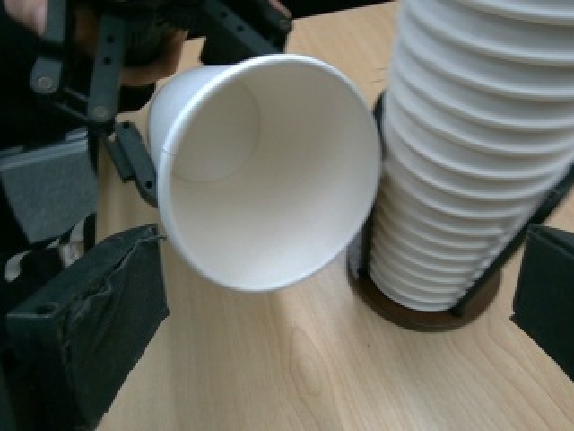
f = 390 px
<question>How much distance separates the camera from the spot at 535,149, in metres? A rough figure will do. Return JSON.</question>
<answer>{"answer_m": 0.13}</answer>
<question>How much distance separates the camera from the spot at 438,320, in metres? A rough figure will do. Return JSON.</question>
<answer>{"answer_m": 0.24}</answer>
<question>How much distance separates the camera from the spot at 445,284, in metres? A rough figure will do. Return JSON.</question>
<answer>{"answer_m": 0.22}</answer>
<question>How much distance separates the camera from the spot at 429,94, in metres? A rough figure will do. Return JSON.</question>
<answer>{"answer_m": 0.14}</answer>
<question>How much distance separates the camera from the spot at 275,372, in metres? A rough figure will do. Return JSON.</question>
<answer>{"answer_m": 0.24}</answer>
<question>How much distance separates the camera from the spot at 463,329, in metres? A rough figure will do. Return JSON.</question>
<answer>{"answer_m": 0.25}</answer>
